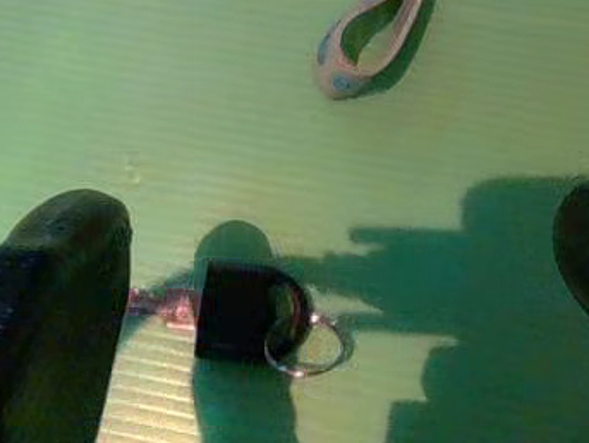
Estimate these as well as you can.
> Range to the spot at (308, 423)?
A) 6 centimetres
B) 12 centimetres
B)
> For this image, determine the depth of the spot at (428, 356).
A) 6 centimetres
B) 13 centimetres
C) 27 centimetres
B)
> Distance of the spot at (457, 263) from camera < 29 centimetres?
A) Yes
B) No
A)
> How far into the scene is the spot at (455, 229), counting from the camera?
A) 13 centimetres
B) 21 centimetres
A)
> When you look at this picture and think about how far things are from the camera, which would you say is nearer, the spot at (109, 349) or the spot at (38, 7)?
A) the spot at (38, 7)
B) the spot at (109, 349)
B)
